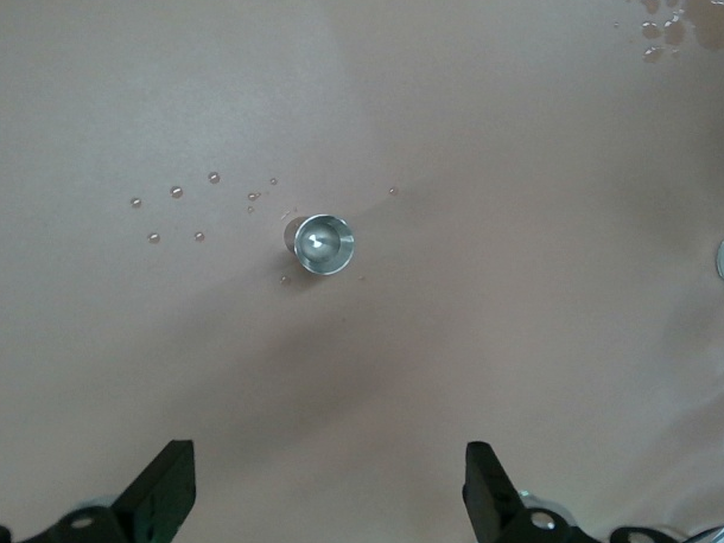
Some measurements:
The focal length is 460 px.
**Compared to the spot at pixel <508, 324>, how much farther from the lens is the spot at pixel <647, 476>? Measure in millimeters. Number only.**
95

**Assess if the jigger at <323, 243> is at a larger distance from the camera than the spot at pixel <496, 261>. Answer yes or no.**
no

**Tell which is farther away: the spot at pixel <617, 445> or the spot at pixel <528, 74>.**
spot at pixel <617, 445>

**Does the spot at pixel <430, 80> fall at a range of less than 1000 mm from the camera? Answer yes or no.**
yes

